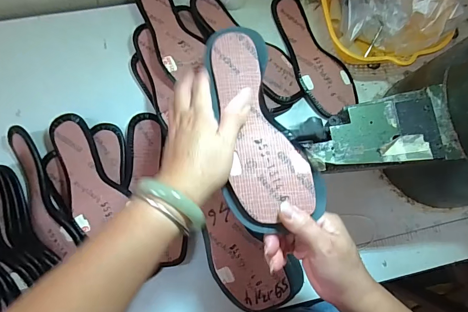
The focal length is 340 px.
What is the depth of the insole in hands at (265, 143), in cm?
37.0
